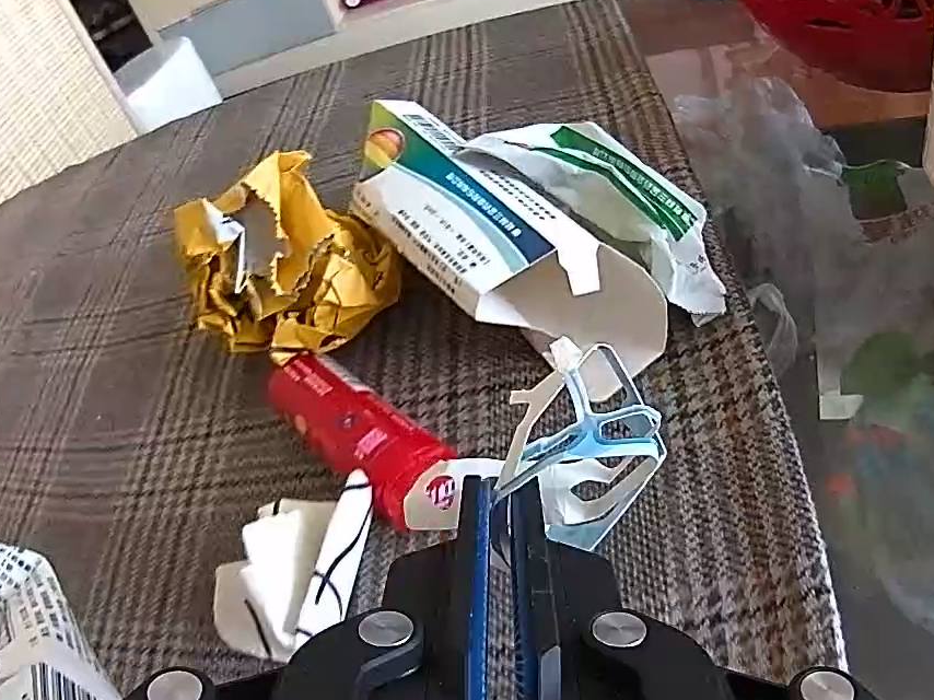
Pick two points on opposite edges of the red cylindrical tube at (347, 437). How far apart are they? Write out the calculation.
Real span ≈ 3.1 cm
Edges: (327, 464), (379, 396)
Span in pixels = √((379 - 327)² + (464 - 396)²) = 86 px
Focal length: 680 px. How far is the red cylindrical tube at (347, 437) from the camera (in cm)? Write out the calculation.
Depth = focal length · real span / span in pixels = 680 · 3.1 / 86 = 24.5 cm
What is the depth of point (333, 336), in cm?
25.9
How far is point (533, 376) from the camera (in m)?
0.264
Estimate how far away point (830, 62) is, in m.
0.315
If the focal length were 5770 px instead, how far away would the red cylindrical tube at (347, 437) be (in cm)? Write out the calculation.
Depth = focal length · real span / span in pixels = 5770 · 3.1 / 86 = 208.0 cm
